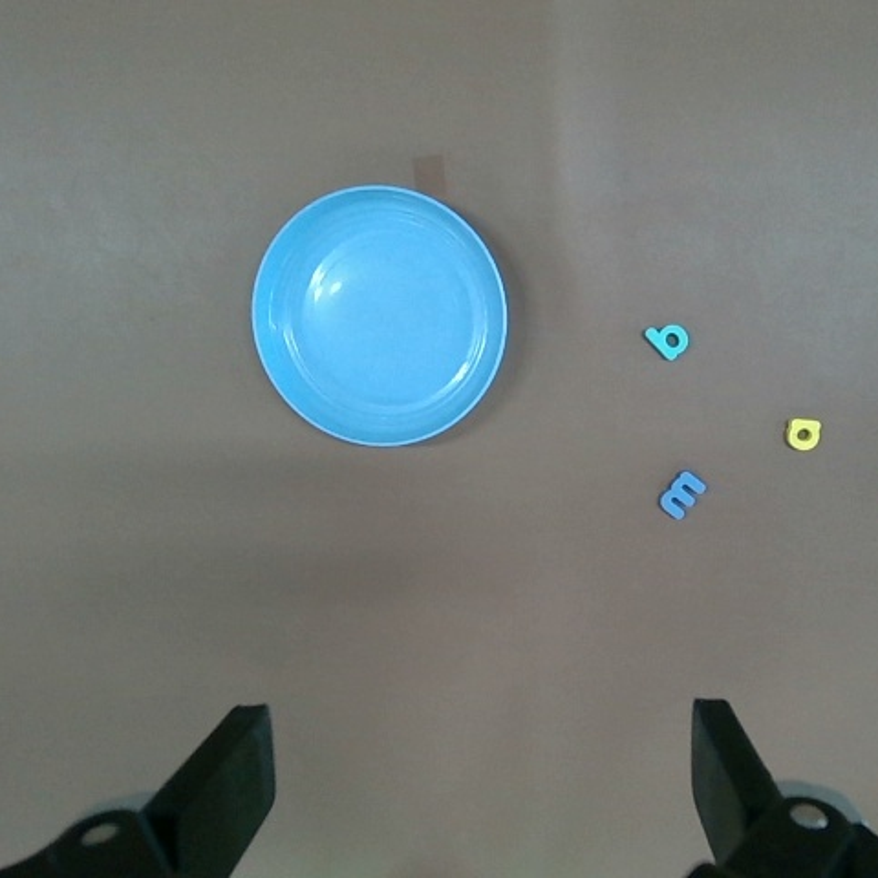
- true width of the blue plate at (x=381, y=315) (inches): 7.7
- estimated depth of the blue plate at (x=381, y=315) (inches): 22.2
